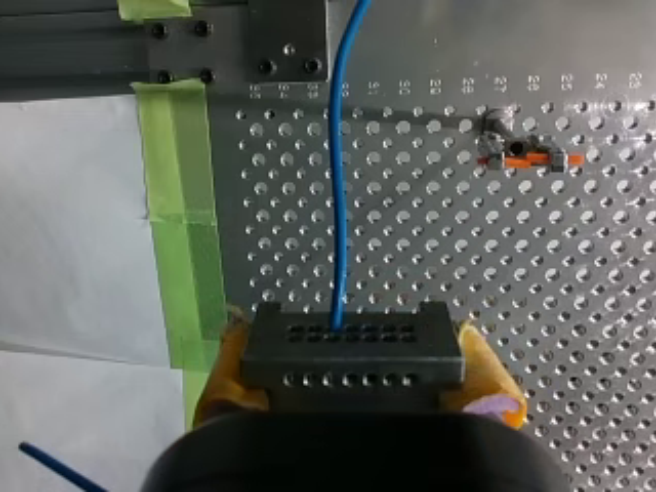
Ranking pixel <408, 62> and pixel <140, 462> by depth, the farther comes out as pixel <140, 462>.
